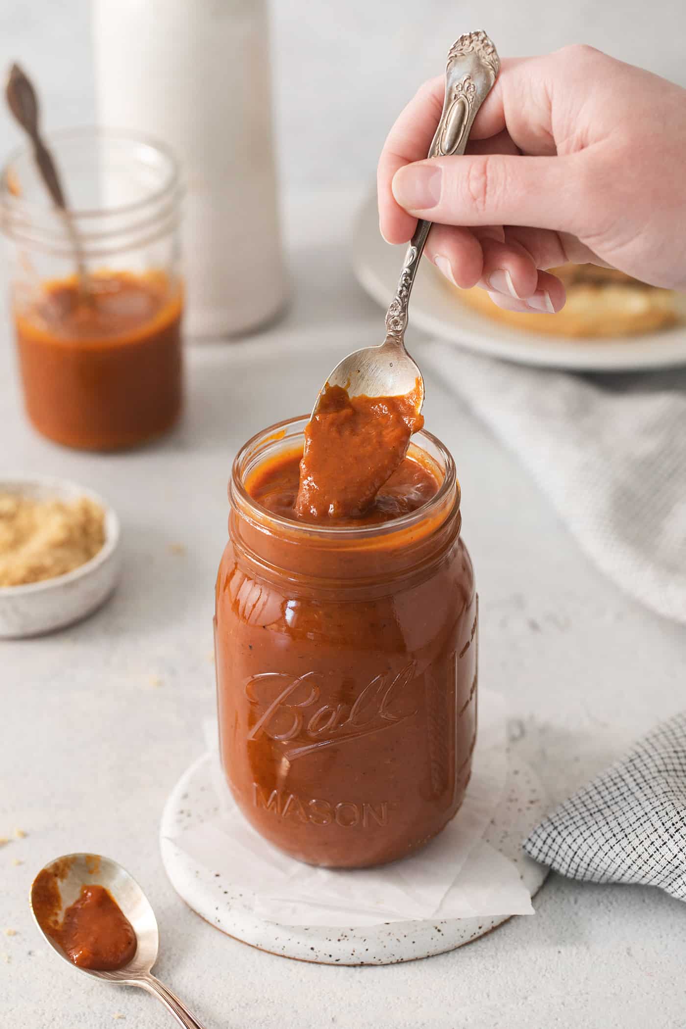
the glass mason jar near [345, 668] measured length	136 millimeters.
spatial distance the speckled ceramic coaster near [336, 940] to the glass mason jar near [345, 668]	91 millimeters.
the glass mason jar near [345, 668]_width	77 millimeters.
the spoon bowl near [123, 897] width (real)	34 millimeters.
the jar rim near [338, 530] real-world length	67 millimeters.
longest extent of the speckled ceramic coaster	117 millimeters.
